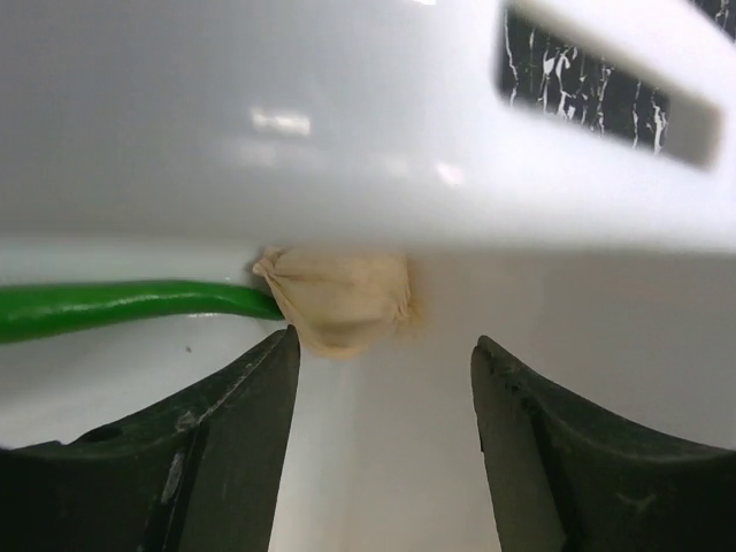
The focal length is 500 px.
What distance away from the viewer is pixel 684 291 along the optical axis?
110 millimetres

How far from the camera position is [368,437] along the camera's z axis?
21.2 centimetres

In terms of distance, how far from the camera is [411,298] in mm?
183

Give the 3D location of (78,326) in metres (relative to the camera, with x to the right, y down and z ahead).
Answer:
(-0.082, 0.014, 0.143)

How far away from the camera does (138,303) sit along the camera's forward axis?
152mm

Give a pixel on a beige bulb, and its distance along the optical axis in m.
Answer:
[336, 301], 0.160 m

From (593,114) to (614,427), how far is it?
26.4 cm

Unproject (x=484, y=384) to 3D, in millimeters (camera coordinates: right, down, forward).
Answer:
(29, 27, 123)

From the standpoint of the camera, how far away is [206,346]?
176 millimetres

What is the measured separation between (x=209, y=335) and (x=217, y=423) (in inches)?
3.83

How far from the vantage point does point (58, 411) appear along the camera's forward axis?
15.3cm

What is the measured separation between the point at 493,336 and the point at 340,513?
12.5cm

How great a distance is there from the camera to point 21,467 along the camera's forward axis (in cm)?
4.4

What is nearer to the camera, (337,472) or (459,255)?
(459,255)

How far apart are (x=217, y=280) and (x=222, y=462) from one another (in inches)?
3.76

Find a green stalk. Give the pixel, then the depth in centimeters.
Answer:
[83, 308], 14.2 centimeters

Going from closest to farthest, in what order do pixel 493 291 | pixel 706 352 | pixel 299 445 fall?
pixel 706 352
pixel 493 291
pixel 299 445

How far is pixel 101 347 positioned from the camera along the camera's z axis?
0.511ft

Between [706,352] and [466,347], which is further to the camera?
[466,347]
